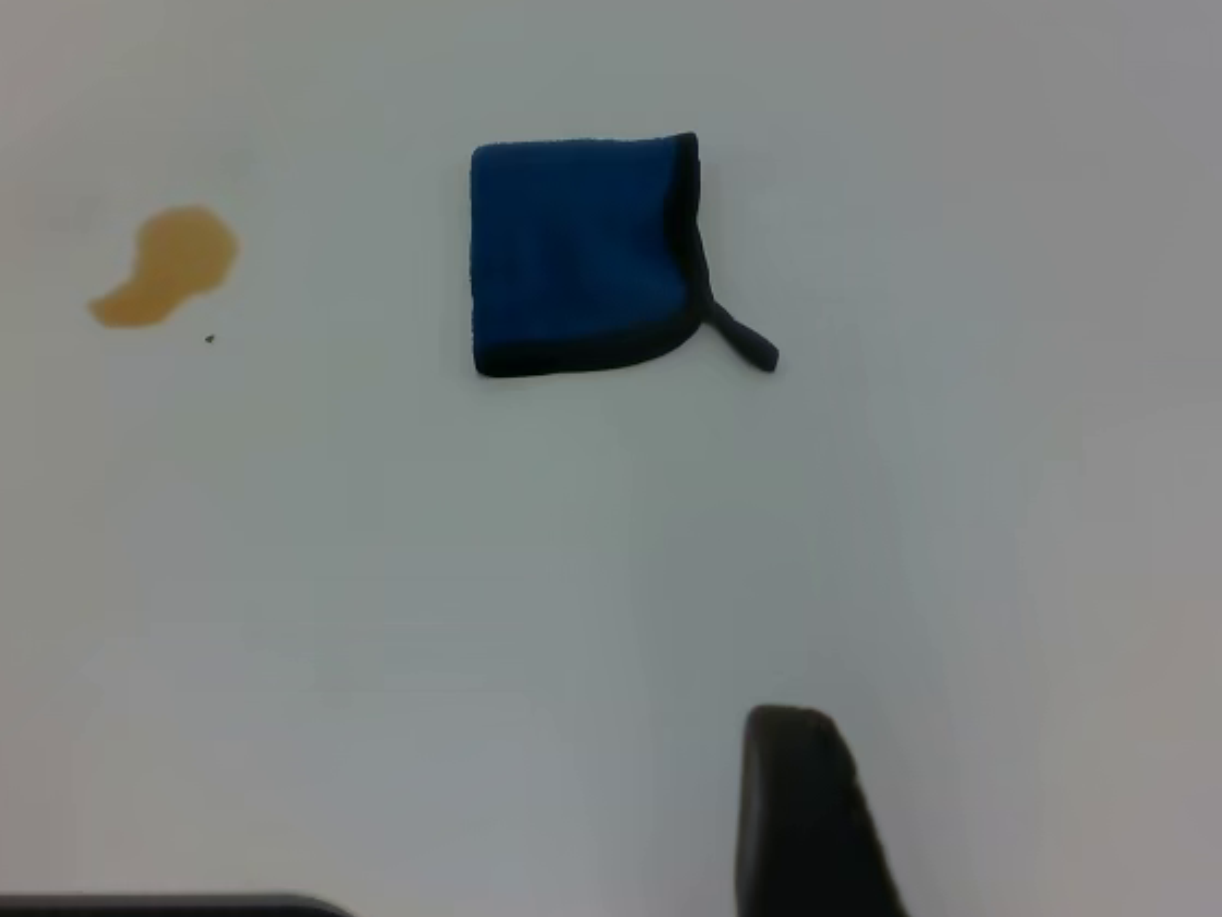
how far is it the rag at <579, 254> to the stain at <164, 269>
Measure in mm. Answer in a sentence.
That's roughly 193 mm.
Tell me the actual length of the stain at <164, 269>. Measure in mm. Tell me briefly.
Around 76 mm, longest side.
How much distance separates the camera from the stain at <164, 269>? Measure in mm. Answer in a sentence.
The depth is 618 mm.
